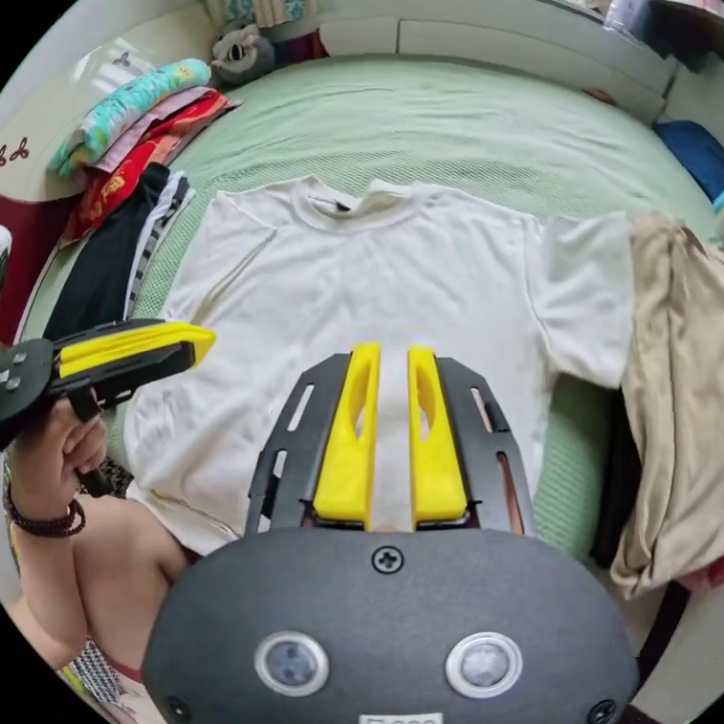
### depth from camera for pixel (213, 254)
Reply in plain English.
Roughly 13.1 inches.

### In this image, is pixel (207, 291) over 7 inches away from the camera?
yes

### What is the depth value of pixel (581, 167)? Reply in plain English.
It's 12.1 inches away.

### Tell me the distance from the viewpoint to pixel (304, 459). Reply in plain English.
The depth is 2.9 inches.

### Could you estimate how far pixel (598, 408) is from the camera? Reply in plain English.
The camera is 7.6 inches from pixel (598, 408).

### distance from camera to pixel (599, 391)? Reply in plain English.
7.8 inches from the camera.

